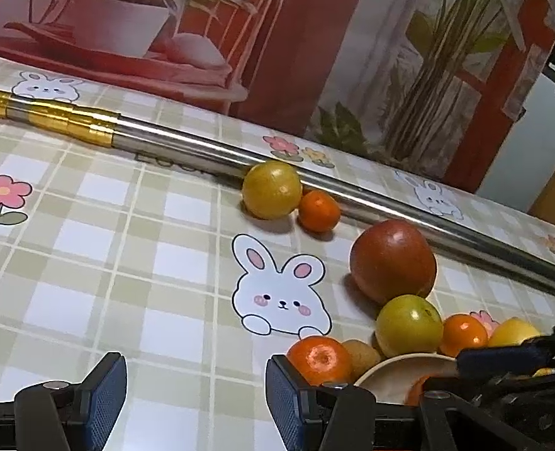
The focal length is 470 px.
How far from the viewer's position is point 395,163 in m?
0.83

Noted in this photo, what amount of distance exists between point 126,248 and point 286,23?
48.8cm

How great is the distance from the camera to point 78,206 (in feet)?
1.03

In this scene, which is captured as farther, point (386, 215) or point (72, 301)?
point (386, 215)

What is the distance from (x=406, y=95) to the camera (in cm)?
75.4

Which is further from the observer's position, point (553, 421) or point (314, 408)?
point (553, 421)

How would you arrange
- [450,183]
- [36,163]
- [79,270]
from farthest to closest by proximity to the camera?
[450,183] > [36,163] > [79,270]

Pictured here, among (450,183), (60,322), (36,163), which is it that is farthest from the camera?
(450,183)

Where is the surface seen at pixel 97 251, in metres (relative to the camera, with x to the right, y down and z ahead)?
(-0.115, 0.016, 0.287)

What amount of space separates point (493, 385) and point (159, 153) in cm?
31.0

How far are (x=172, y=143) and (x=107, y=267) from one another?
14.5 cm

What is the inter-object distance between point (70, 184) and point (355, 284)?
23.0cm

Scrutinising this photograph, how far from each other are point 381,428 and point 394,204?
1.181ft

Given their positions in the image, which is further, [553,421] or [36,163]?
[36,163]

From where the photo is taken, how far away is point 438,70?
0.73 meters

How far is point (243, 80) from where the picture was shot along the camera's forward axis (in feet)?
2.31

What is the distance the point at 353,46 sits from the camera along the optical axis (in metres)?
0.69

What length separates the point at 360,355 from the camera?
0.27m

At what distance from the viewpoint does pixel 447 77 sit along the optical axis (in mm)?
740

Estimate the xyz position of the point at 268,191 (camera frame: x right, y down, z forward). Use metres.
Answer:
(-0.007, -0.026, 0.363)

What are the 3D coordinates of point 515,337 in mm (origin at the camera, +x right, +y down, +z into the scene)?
(178, 77, 309)

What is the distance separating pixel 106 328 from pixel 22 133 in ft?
0.71

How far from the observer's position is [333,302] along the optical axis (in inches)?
13.31
